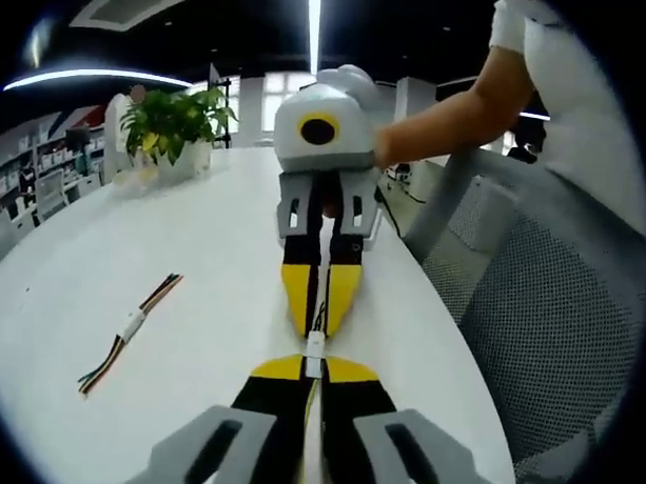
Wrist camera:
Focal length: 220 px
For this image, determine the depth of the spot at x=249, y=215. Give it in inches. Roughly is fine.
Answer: 14 in
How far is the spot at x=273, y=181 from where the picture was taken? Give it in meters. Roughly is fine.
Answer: 0.58 m
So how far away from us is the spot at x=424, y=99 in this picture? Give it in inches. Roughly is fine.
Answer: 153 in
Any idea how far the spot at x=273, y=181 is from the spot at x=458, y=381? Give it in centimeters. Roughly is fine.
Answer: 58 cm
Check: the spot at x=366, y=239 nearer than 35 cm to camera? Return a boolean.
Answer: True
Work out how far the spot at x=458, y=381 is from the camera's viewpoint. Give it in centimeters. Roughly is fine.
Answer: 12 cm
